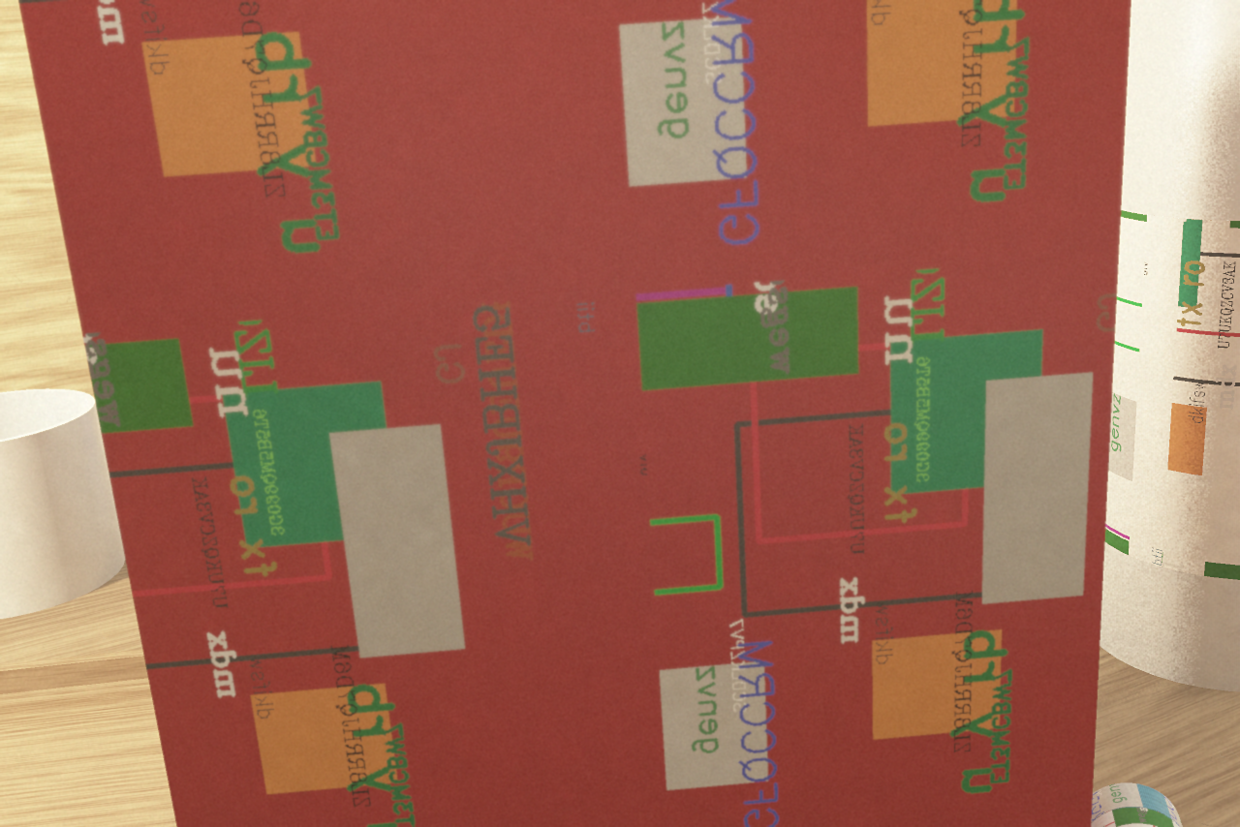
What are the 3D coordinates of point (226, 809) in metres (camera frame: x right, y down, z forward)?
(-0.085, 0.085, 0.278)

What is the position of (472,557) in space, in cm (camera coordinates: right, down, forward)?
(-3.0, 2.9, 26.4)

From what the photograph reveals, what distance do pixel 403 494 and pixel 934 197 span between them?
119 millimetres

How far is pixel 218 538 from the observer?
0.260 m

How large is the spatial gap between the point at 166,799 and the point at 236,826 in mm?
136

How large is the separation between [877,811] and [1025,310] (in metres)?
0.116

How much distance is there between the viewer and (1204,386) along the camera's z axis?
0.401 metres

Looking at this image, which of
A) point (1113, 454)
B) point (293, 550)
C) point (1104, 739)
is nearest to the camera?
point (293, 550)

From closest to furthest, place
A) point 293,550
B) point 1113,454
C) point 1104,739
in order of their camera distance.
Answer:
point 293,550, point 1104,739, point 1113,454

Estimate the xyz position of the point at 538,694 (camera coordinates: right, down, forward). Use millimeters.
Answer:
(-17, 60, 274)

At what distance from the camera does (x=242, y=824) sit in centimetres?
27.9

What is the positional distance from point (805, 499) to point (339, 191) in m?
0.111

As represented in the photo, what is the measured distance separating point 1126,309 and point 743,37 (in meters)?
0.232

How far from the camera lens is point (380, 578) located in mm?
265

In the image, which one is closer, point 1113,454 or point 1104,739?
point 1104,739

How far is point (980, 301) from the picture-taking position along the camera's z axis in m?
0.255

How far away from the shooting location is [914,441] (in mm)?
263

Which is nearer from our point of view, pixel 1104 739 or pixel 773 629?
pixel 773 629

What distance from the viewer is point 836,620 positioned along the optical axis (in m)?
0.274

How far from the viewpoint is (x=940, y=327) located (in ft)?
0.841

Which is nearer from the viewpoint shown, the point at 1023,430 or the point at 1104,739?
the point at 1023,430

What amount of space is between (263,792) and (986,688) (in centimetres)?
15.7

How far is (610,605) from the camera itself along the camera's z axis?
27.0 cm
